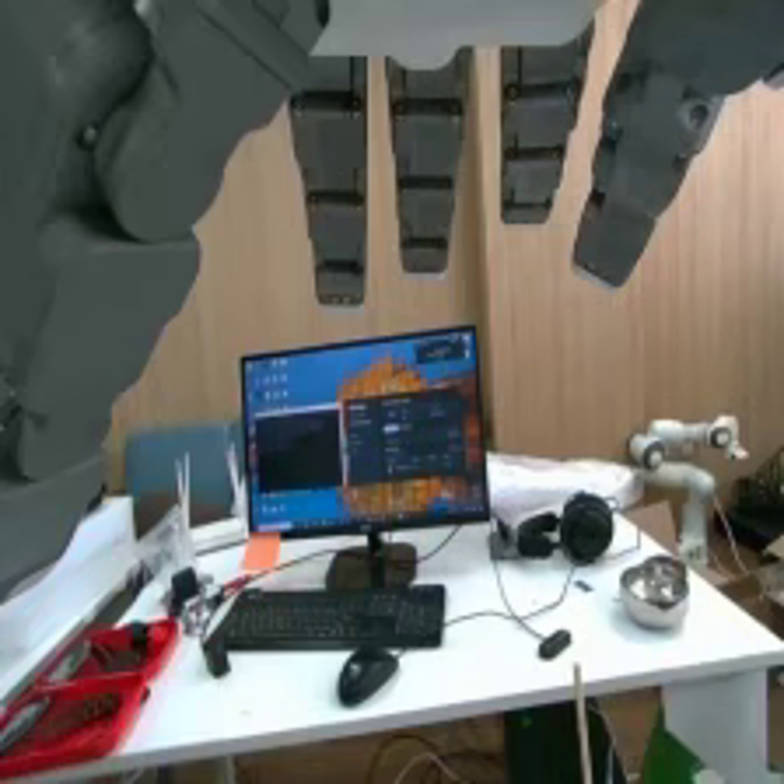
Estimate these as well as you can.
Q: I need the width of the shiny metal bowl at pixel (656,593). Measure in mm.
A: Somewhere near 112 mm.
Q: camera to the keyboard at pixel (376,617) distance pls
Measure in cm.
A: 90.5 cm or so.
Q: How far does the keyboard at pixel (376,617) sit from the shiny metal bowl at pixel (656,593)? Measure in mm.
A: Best guess: 494 mm.
